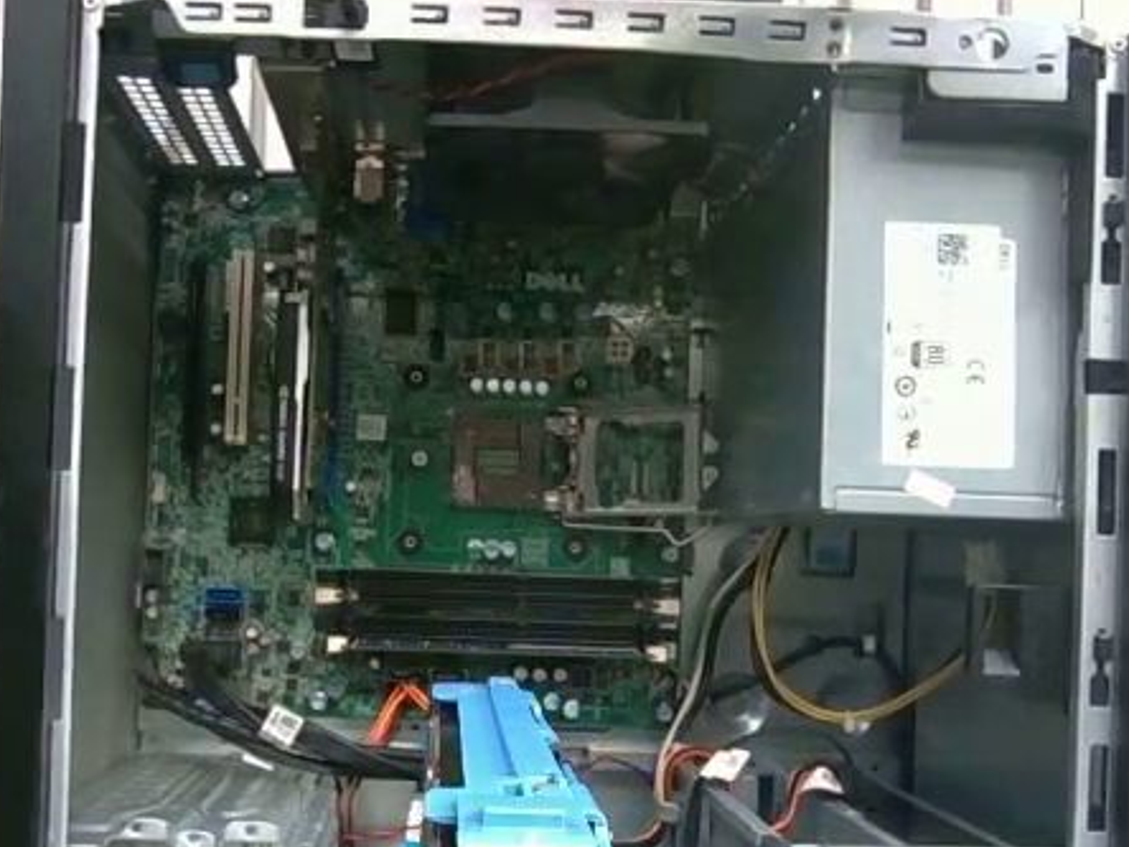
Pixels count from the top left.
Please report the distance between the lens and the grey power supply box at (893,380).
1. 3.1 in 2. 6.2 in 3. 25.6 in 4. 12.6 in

4

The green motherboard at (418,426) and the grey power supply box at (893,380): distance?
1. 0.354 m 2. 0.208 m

2

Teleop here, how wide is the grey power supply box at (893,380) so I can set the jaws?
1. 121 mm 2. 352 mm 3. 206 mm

1

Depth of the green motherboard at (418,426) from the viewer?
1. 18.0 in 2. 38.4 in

1

